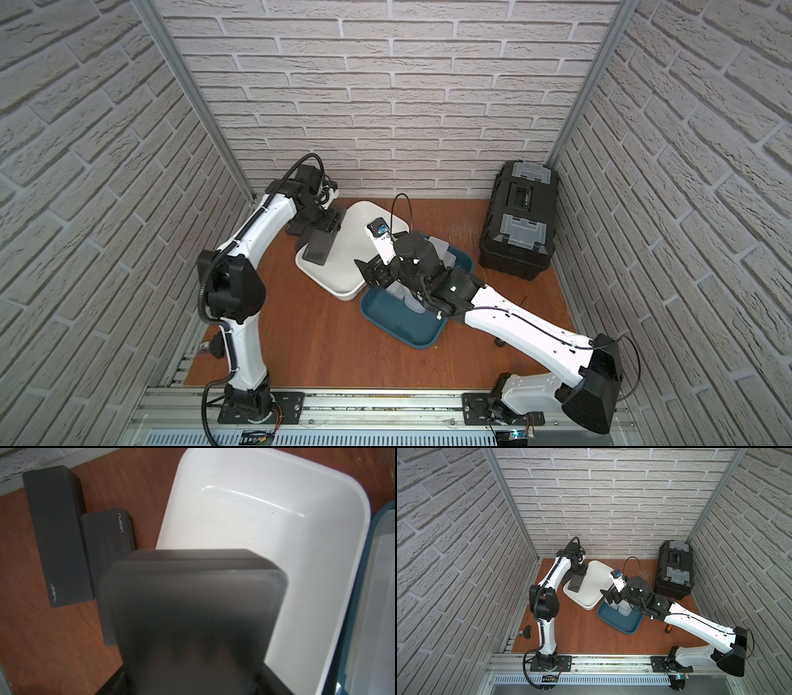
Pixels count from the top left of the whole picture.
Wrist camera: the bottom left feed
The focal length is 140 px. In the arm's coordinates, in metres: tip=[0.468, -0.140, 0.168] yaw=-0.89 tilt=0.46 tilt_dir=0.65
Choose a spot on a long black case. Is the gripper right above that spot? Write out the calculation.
Long black case: pixel (58, 533)
Where the gripper would land: (193, 605)
Gap right in the picture ≈ -0.211 m
Gap up in the picture ≈ 0.111 m
Picture right, in the arm's axes = (cos(yaw), sin(yaw)) = (cos(-0.89), sin(-0.89)) = (0.629, -0.777)
Picture up, in the arm's axes = (-sin(yaw), cos(yaw)) = (0.777, 0.629)
Move = gap right × picture right + gap up × picture up = -0.211 × (0.629, -0.777) + 0.111 × (0.777, 0.629) = (-0.046, 0.234) m
Target = tip + move = (0.468, -0.140) + (-0.046, 0.234) = (0.422, 0.094) m
Distance to move = √((-0.046)² + 0.234²) = 0.238 m
Lined up (within 0.02 m)? 0.238 ≥ 0.02, so no
